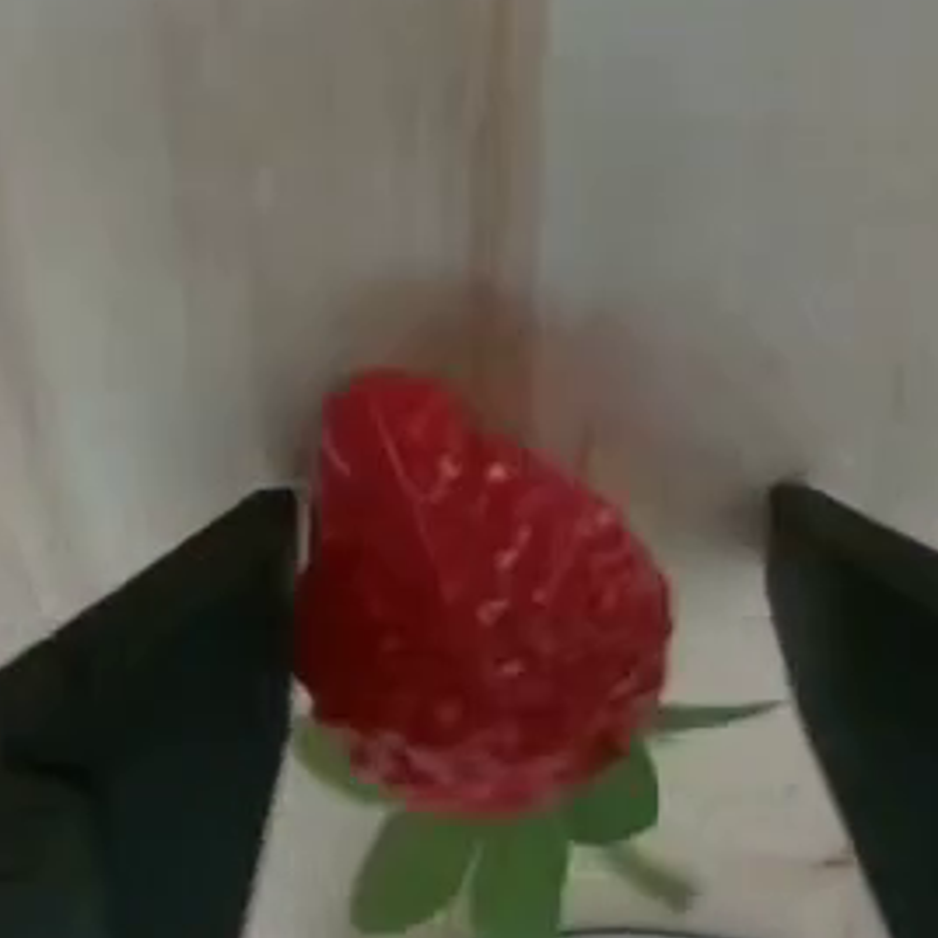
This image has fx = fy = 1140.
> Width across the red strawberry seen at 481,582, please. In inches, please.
1.2 inches
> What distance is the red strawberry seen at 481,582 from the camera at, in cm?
8.9 centimetres
